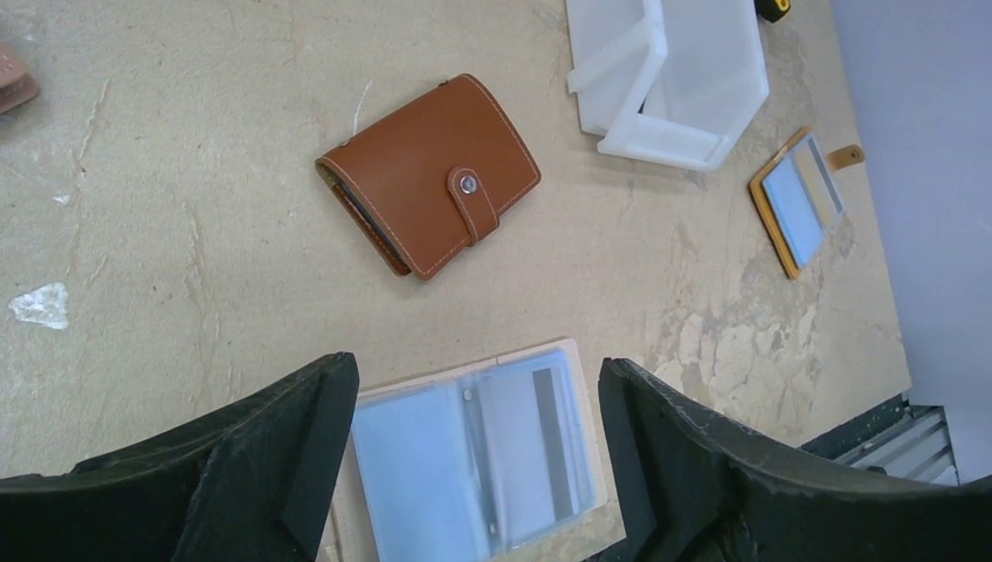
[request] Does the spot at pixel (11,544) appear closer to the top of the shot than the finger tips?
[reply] No.
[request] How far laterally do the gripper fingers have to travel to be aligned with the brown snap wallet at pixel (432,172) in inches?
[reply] Left: 1.1 in.
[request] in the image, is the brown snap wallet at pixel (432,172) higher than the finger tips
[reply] Yes.
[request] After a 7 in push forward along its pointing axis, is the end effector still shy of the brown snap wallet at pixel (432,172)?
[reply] No.
